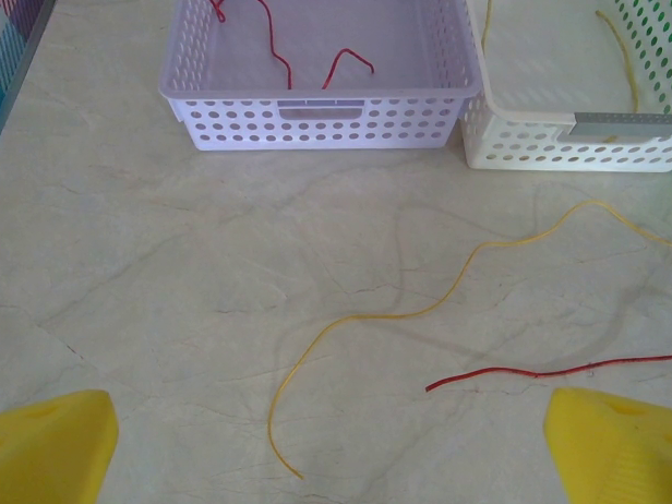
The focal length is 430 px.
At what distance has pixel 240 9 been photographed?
1.598ft

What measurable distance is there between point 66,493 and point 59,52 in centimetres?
52.5

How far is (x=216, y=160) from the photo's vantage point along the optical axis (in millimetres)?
397

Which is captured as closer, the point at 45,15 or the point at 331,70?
the point at 331,70

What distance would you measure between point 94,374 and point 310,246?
0.191 m

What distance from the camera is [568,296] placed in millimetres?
349

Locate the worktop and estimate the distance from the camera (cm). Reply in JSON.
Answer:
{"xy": [147, 260], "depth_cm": 35.3}

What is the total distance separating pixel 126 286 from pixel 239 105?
171 mm

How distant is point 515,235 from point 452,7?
219mm

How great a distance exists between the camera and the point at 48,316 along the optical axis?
33.0cm

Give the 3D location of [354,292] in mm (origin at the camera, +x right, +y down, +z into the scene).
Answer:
(14, 33, 345)

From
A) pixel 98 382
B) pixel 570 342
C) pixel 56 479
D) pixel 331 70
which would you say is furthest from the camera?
pixel 331 70

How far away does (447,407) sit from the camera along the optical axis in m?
0.309

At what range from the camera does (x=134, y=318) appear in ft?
1.087

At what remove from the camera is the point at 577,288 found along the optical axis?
0.352 metres

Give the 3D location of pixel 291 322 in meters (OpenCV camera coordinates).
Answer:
(-0.035, 0.055, 0.333)

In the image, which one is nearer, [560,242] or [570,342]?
[570,342]

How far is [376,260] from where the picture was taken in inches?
14.11
